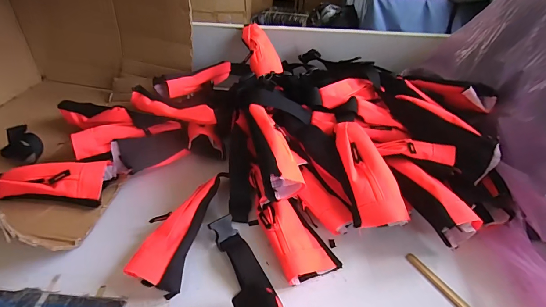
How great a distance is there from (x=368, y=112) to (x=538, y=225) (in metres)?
0.35

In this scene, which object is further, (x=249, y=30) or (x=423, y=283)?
(x=249, y=30)

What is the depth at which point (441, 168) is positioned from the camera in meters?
0.60

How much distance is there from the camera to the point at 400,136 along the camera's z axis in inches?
26.44

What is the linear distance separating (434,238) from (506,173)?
18.8 cm

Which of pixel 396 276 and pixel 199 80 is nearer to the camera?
pixel 396 276

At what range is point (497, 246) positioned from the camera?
1.756 ft

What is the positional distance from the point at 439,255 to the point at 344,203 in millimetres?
189

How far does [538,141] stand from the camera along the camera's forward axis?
0.57 meters

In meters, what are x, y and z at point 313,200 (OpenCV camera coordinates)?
(0.079, 0.091, 0.609)

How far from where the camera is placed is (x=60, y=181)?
59.3 cm

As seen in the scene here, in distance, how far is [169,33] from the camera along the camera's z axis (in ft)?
2.77

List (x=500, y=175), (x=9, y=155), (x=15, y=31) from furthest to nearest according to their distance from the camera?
1. (x=15, y=31)
2. (x=9, y=155)
3. (x=500, y=175)

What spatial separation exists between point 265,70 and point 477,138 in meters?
0.47

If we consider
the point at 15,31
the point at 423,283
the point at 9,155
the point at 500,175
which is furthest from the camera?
the point at 15,31

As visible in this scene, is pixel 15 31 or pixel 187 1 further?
pixel 15 31

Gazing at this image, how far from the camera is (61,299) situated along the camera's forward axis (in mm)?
485

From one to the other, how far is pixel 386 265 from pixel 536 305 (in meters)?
0.21

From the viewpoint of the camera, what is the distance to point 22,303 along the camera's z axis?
478 mm

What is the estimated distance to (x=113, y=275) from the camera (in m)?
0.52

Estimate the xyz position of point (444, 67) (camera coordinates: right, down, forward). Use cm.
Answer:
(44.3, -22.3, 80.7)

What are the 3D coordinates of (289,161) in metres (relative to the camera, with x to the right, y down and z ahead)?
(0.030, 0.014, 0.555)

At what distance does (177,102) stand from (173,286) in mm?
497
